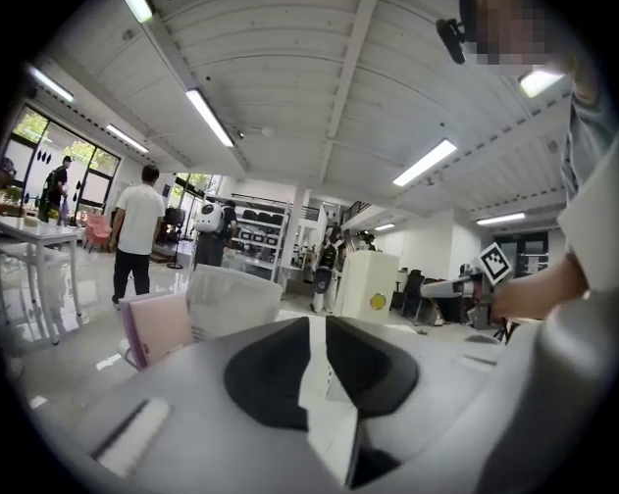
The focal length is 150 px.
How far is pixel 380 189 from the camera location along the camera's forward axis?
333.2 cm

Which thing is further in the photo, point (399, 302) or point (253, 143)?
point (399, 302)

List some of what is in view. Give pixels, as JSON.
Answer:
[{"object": "pink folder", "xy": [157, 325]}]

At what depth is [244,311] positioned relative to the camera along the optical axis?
572mm

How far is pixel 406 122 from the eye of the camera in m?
1.321

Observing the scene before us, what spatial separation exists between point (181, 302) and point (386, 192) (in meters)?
4.182

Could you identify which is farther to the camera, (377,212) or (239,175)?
(377,212)

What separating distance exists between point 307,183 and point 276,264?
2.133 metres

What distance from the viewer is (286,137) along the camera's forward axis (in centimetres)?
222.0

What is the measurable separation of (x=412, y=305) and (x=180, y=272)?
18.425 ft

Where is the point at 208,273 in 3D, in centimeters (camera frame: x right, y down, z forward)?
(-48.6, 13.1, 62.7)

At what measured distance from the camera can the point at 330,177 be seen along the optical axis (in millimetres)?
3379

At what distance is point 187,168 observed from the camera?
327.1 centimetres

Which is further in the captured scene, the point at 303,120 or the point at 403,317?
the point at 403,317

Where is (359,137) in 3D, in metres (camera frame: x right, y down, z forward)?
(0.763, -1.690, 1.889)

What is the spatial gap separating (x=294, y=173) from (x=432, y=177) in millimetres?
3074

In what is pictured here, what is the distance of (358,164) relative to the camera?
8.460 ft

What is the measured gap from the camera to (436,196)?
269.0 cm
